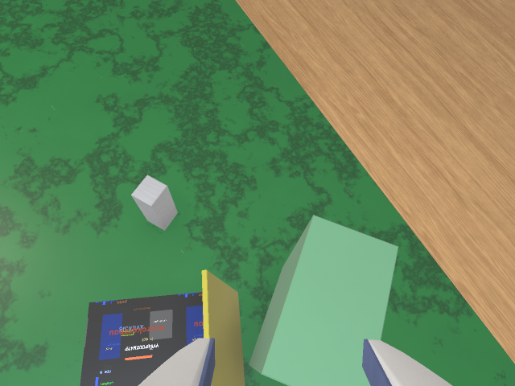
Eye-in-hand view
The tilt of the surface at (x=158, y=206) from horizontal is 90 deg.
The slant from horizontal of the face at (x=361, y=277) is 0 deg.
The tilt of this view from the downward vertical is 26 deg.
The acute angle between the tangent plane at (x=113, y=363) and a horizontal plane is 0 deg.
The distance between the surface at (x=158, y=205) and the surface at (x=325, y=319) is 222 mm.
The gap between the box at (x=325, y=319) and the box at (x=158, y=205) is 151 mm.
